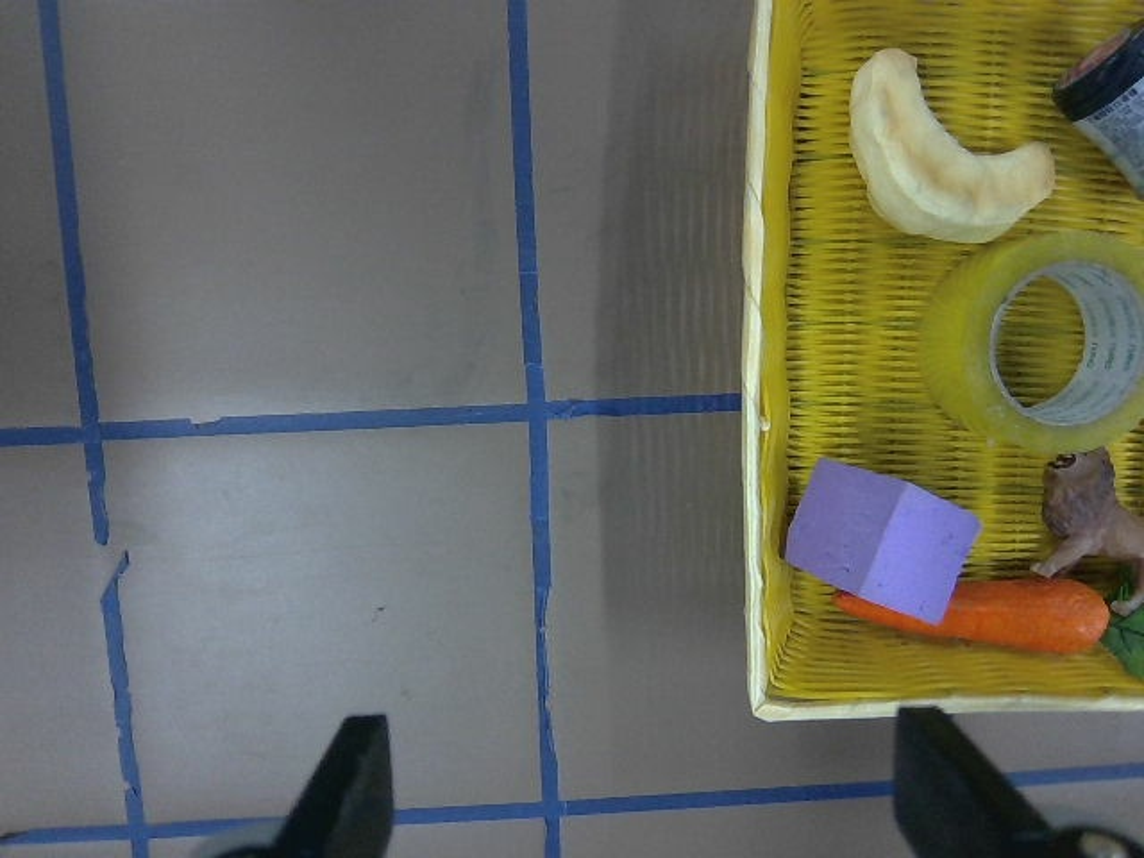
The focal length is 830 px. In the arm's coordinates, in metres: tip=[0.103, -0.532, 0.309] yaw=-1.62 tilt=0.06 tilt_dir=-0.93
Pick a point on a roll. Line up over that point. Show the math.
Roll: at (966, 349)
Spot straight below the gripper: (578, 497)
Error right in the picture ≈ 0.191 m
Error up in the picture ≈ 0.077 m
Picture right, in the arm's axes = (cos(yaw), sin(yaw)) = (cos(-1.62), sin(-1.62)) = (-0.049, -0.999)
Picture up, in the arm's axes = (-sin(yaw), cos(yaw)) = (0.999, -0.049)
Move = error right * picture right + error up * picture up = 0.191 * (-0.049, -0.999) + 0.077 * (0.999, -0.049) = (0.068, -0.195) m
New position = tip + move = (0.103, -0.532) + (0.068, -0.195) = (0.171, -0.727) m
Length of the move = sqrt(0.068^2 + (-0.195)^2) = 0.207 m
Lined up before the move (within 0.02 m)? 0.207 >= 0.02, so no
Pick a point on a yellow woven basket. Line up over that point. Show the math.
Yellow woven basket: at (807, 269)
Spot straight below the gripper: (578, 497)
Error right in the picture ≈ 0.126 m
Error up in the picture ≈ 0.123 m
Picture right, in the arm's axes = (cos(yaw), sin(yaw)) = (cos(-1.62), sin(-1.62)) = (-0.049, -0.999)
Picture up, in the arm's axes = (-sin(yaw), cos(yaw)) = (0.999, -0.049)
Move = error right * picture right + error up * picture up = 0.126 * (-0.049, -0.999) + 0.123 * (0.999, -0.049) = (0.117, -0.132) m
New position = tip + move = (0.103, -0.532) + (0.117, -0.132) = (0.220, -0.664) m
Length of the move = sqrt(0.117^2 + (-0.132)^2) = 0.176 m
Lined up before the move (within 0.02 m)? 0.176 >= 0.02, so no
